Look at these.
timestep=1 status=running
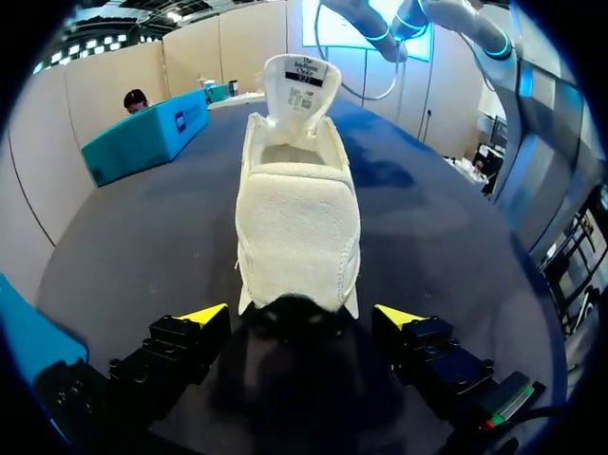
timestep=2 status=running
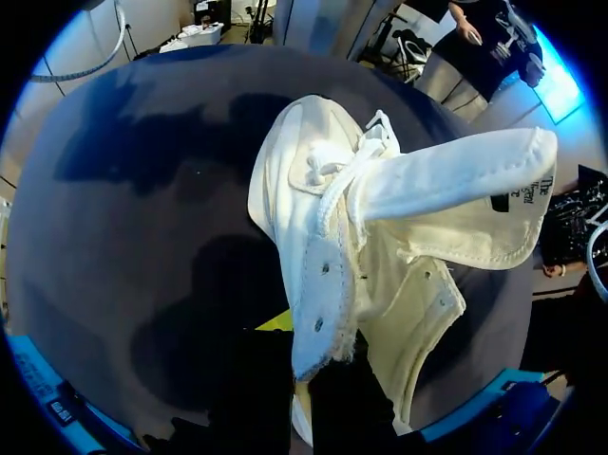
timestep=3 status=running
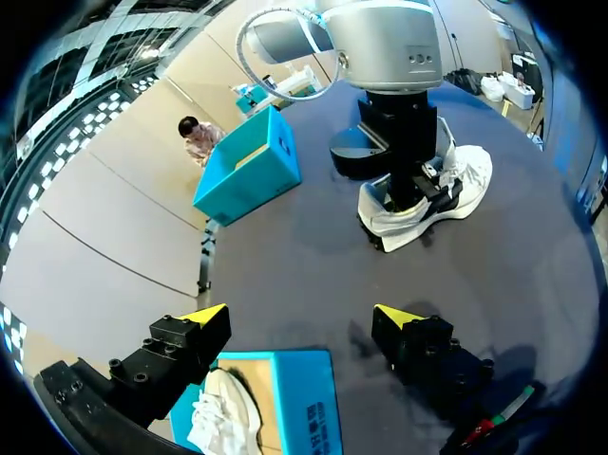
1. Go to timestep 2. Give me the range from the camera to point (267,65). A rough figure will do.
Roughly 23cm
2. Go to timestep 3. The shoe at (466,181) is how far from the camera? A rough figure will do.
Roughly 23cm
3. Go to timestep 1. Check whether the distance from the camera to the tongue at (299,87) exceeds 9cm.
Yep
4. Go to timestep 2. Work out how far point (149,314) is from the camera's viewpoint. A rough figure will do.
Roughly 14cm
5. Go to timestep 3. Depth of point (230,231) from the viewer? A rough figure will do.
Roughly 60cm
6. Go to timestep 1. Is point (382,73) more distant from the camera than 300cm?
Nope
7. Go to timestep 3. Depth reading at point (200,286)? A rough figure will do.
Roughly 179cm
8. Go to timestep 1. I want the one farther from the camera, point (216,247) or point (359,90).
Point (359,90)
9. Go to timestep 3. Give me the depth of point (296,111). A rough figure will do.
Roughly 81cm
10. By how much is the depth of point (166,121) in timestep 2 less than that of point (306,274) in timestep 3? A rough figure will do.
21cm
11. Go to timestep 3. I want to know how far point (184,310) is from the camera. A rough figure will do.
Roughly 147cm
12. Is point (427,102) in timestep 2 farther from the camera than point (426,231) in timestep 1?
Yep
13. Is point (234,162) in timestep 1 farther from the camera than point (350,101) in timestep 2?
Yep
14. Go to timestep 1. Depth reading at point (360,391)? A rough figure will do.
Roughly 10cm
